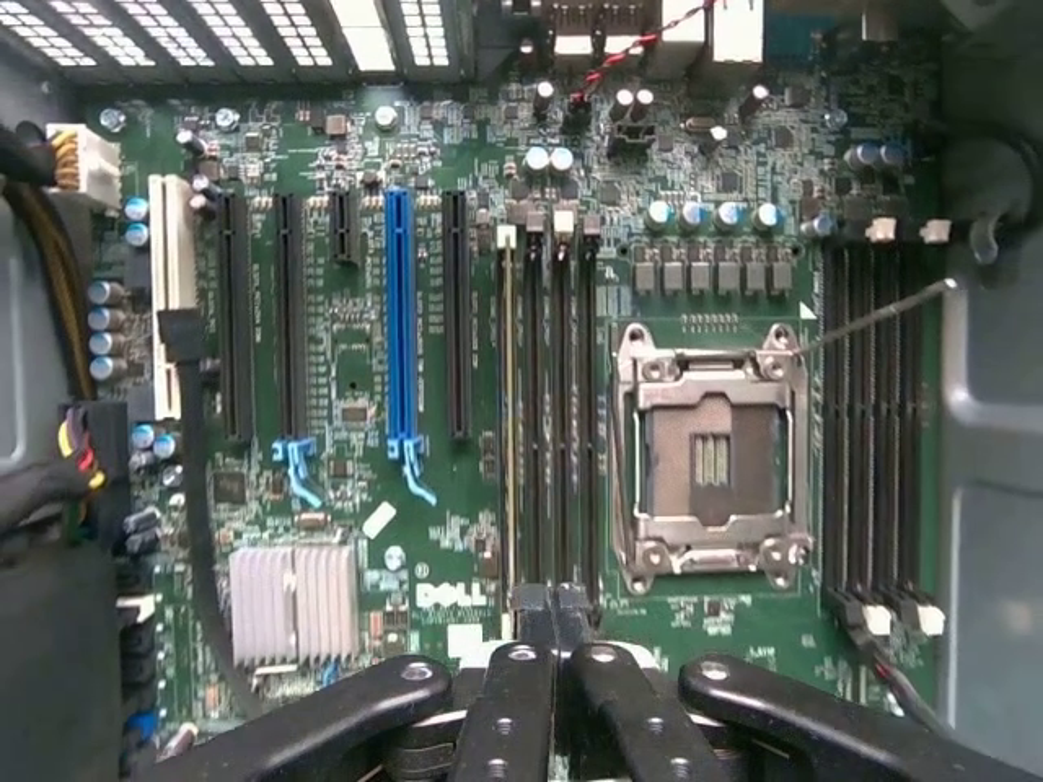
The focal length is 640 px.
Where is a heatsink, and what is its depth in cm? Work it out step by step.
Pixel: (295, 593)
Endpoints: (232, 607), (356, 603)
Apparent span = √((356 - 232)² + (607 - 603)²) = 124 px
Real span ≈ 4.5 cm
Depth = focal length · real span / apparent span = 640 · 4.5 / 124 = 23.2 cm
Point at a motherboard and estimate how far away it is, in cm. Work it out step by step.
Pixel: (458, 342)
Endpoints: (105, 394), (937, 357)
Apparent span = √((937 - 105)² + (394 - 357)²) = 833 px
Real span ≈ 31.7 cm
Depth = focal length · real span / apparent span = 640 · 31.7 / 833 = 24.4 cm
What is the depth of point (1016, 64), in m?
0.211
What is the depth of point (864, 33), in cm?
21.9
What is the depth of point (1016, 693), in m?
0.217
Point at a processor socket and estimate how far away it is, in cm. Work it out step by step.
Pixel: (711, 422)
Endpoints: (708, 351), (712, 572)
Apparent span = √((712 - 708)² + (572 - 351)²) = 221 px
Real span ≈ 8.3 cm
Depth = focal length · real span / apparent span = 640 · 8.3 / 221 = 24.0 cm
